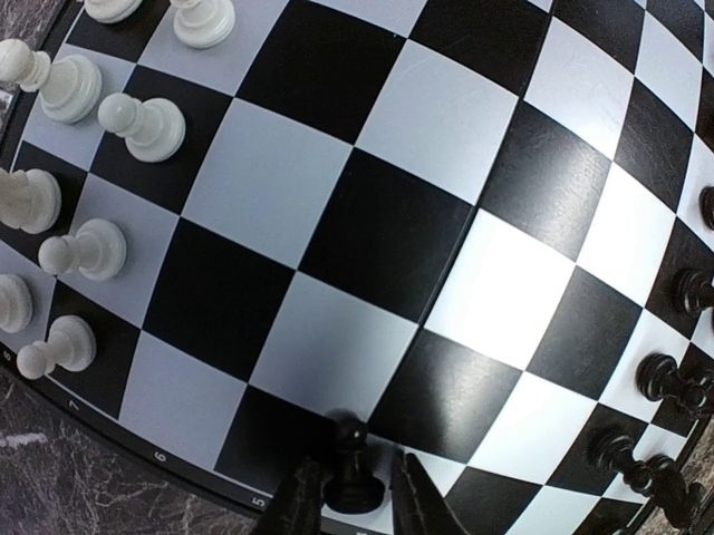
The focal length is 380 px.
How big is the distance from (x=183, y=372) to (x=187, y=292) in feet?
0.07

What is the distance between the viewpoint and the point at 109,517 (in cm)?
11.5

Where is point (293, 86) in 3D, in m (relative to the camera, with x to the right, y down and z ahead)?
(-0.013, -0.043, 0.083)

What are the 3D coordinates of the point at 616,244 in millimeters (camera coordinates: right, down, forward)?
(75, -7, 89)

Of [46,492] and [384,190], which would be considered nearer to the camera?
[384,190]

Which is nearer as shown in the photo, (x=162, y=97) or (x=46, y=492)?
(x=162, y=97)

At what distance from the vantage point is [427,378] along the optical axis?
0.301ft

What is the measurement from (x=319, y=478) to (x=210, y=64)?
0.11m

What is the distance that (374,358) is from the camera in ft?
0.30

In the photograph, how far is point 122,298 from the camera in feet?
0.29

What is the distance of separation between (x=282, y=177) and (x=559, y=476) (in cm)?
12.1

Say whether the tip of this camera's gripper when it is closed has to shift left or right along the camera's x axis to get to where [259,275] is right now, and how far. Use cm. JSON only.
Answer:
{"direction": "left", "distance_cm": 2.3}

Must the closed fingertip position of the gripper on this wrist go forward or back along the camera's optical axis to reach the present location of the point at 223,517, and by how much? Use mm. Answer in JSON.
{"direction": "forward", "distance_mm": 22}

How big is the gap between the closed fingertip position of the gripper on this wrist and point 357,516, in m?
0.02

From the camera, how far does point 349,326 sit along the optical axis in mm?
90

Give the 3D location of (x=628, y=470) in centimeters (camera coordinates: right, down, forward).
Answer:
(8.3, 6.0, 8.1)

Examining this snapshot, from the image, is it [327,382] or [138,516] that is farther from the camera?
[138,516]

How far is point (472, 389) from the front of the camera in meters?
0.09

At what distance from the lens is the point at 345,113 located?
84 mm

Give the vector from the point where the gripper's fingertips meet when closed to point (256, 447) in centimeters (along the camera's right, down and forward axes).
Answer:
(-2.7, -0.6, 0.1)

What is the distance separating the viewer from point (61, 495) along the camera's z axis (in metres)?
0.11

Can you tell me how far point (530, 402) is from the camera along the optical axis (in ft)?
0.31

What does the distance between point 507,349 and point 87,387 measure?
11.8 cm

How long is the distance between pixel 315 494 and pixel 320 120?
8.4 cm

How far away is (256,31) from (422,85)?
43 millimetres
